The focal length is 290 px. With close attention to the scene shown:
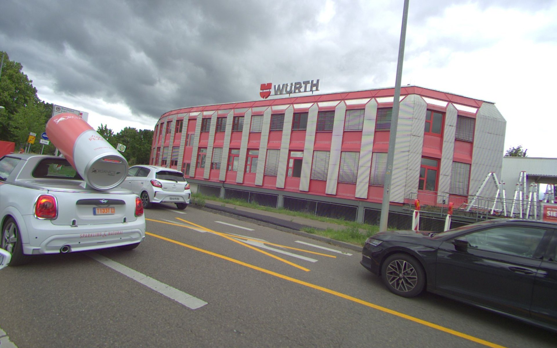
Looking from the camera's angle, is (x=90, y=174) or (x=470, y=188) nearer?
(x=90, y=174)

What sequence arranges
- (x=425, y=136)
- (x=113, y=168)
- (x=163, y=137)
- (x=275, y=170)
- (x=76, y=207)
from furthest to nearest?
(x=163, y=137) > (x=275, y=170) > (x=425, y=136) > (x=113, y=168) > (x=76, y=207)

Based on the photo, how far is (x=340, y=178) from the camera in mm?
19492

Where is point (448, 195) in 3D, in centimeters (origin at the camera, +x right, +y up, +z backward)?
(1022, -77, -1739)

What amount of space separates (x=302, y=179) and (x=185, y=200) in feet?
39.2

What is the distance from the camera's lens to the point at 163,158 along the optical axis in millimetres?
32015

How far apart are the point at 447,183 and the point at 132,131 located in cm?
7703

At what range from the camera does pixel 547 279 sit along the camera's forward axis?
3.45m

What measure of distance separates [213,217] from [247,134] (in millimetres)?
15337

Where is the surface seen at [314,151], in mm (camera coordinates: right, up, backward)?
(2544, 2136, -20682)

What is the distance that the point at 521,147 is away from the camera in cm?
4773

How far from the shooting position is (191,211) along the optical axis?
10.8 m

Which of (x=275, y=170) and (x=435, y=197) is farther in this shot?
(x=275, y=170)

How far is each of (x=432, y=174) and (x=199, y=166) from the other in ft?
67.4

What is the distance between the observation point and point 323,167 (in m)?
20.1

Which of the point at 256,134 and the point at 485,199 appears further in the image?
the point at 256,134

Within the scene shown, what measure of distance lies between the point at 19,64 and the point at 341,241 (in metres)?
46.2

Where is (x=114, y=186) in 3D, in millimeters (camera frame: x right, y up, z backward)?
(-2457, -59, -4245)

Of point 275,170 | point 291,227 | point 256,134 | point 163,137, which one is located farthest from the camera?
point 163,137

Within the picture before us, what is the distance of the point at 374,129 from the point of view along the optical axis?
1832 cm

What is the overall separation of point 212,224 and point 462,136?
1663 centimetres

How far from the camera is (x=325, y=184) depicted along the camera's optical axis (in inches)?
789

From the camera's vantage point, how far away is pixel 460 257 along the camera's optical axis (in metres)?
4.06
